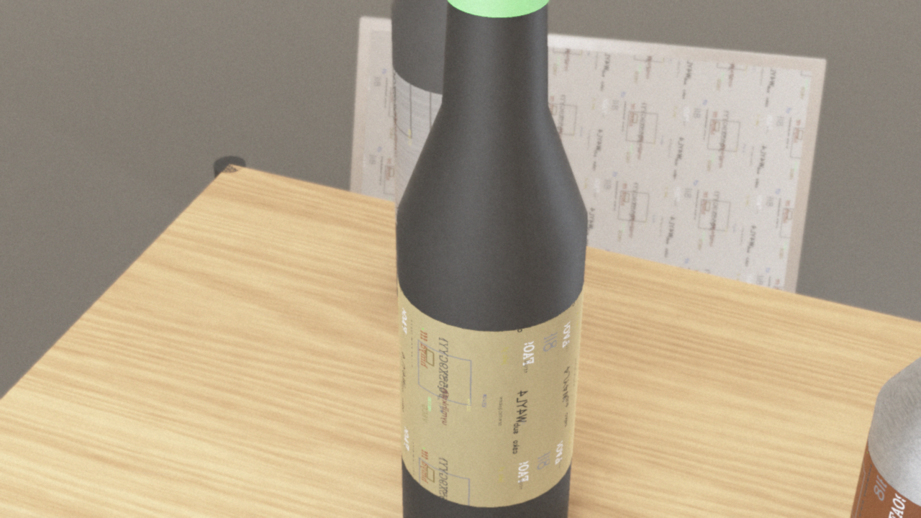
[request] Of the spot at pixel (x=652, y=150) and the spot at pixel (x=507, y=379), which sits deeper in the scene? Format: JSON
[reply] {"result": "spot at pixel (x=652, y=150)"}
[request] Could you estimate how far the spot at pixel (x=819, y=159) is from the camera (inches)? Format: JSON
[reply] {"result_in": 54.2}
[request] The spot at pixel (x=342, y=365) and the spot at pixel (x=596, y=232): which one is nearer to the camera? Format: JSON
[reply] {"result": "spot at pixel (x=342, y=365)"}
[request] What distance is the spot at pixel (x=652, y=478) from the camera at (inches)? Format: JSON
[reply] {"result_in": 22.9}
